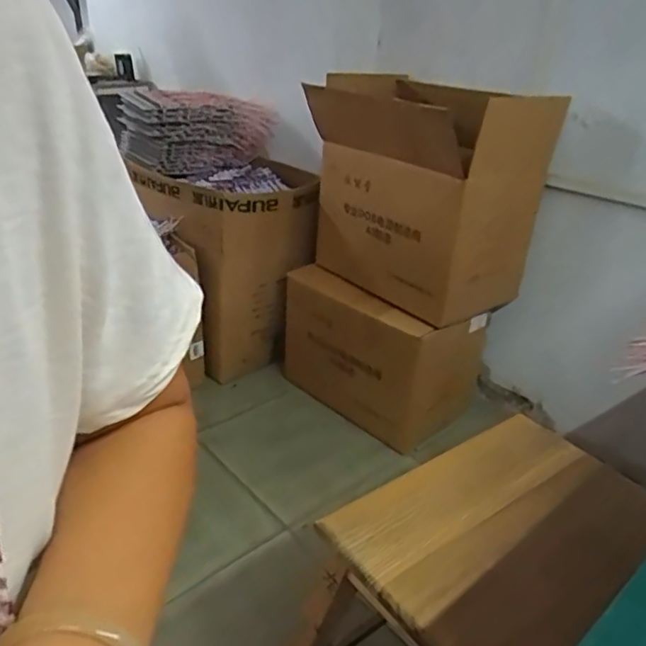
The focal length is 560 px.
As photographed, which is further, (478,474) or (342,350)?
(342,350)

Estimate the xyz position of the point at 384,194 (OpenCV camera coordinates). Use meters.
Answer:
(0.146, -0.302, 1.325)

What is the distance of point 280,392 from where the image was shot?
1.636m

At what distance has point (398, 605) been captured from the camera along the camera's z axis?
528 millimetres

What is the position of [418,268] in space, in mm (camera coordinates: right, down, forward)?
(218, -124, 1292)

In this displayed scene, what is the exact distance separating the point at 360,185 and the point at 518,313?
543 millimetres

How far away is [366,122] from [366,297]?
16.06 inches

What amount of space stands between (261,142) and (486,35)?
74.8cm

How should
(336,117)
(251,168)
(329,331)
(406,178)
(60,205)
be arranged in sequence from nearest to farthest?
(60,205)
(406,178)
(336,117)
(329,331)
(251,168)

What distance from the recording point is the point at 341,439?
1.450 m

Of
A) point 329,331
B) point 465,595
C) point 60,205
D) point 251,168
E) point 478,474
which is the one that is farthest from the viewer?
point 251,168

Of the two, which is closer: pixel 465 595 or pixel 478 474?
pixel 465 595

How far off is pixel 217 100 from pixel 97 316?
5.544ft

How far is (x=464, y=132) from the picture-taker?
44.46 inches

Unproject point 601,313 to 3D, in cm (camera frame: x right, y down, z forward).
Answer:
(61.1, -2.1, 123.6)

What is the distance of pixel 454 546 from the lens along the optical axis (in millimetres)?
585

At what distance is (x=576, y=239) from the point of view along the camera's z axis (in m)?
1.257

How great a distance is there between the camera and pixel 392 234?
133.7 centimetres

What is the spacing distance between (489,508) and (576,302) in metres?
0.815

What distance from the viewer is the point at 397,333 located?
4.708 ft

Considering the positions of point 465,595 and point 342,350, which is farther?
point 342,350

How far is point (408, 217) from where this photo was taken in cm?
128.6

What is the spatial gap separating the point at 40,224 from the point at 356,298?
1.198 m
